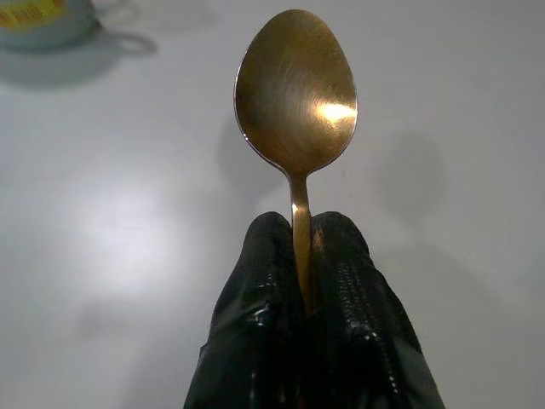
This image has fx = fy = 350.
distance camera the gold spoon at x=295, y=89 12.0 cm or so.
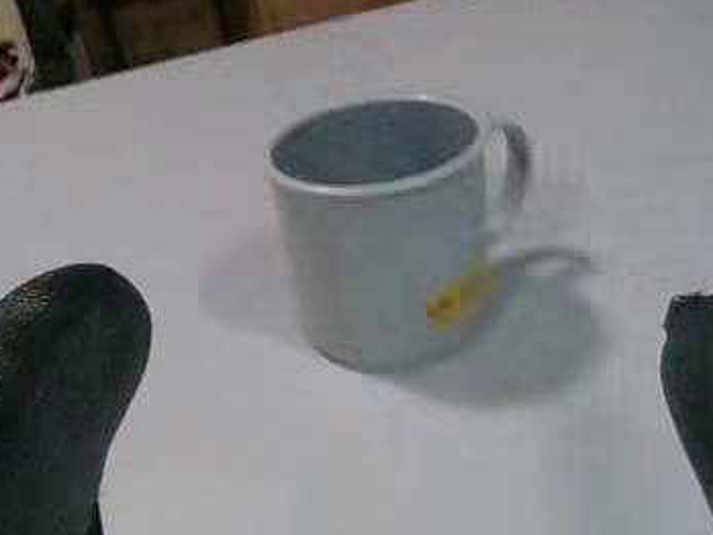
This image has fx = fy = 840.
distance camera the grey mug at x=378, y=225 26.0 cm or so.
